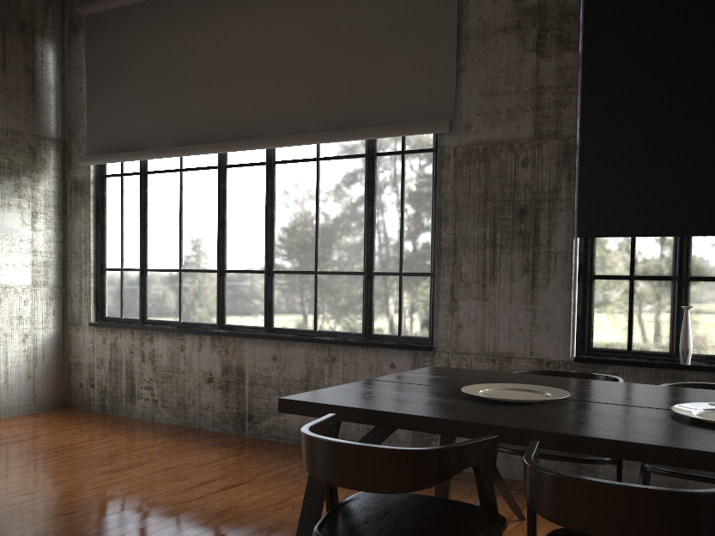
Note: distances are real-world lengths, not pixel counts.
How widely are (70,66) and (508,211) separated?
18.1 ft

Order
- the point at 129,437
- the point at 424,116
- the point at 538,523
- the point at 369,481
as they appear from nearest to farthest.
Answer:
1. the point at 369,481
2. the point at 538,523
3. the point at 424,116
4. the point at 129,437

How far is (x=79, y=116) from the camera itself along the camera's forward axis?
28.4 feet

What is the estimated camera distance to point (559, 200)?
18.8 feet

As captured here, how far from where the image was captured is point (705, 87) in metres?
5.22

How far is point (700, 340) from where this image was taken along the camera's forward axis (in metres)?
5.26

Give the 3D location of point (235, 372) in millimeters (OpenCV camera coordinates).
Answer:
(-1189, 1023, 7390)

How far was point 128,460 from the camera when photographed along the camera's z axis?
248 inches

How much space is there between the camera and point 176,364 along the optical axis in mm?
7813

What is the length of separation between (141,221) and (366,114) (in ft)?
9.87

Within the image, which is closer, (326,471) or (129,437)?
(326,471)

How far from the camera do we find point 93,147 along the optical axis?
8460mm

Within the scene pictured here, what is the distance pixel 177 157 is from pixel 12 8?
93.6 inches

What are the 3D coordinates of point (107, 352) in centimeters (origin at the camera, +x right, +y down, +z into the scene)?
(-275, 93, 837)

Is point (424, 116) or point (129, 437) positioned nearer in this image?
point (424, 116)

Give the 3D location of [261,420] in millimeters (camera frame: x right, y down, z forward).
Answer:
(-919, 1460, 7210)

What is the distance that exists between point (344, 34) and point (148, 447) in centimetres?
404

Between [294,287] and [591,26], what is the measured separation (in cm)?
337

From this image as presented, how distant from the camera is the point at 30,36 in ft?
27.5

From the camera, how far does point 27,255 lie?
8314mm

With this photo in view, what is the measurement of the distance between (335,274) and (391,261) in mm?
595

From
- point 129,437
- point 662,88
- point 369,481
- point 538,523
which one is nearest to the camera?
point 369,481

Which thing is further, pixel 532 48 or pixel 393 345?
pixel 393 345
